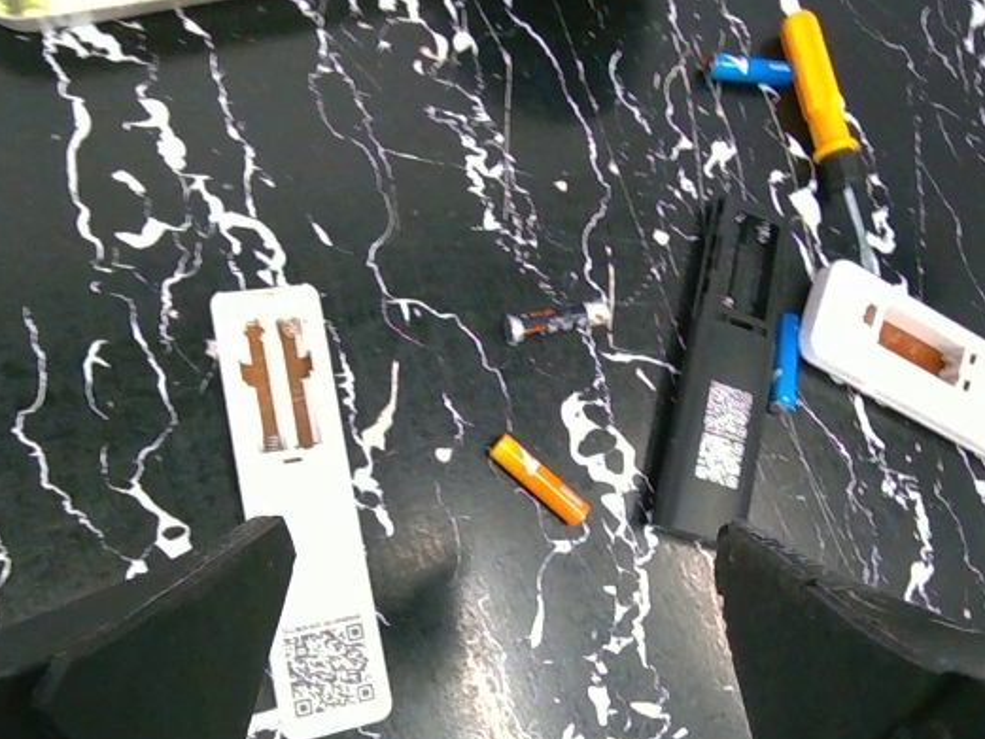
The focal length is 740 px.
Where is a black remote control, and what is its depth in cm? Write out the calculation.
Position in the image: (726, 369)
Endpoints: (683, 364), (771, 380)
Size in the image = √((771 − 683)² + (380 − 364)²) = 89 px
Physical size ≈ 3.8 cm
Depth = focal length × physical size / size in the image = 740 × 3.8 / 89 = 31.6 cm
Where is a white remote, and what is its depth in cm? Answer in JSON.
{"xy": [925, 360], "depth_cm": 33.1}
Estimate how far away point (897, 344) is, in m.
0.327
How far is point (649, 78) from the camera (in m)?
0.331
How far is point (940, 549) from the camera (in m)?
0.332
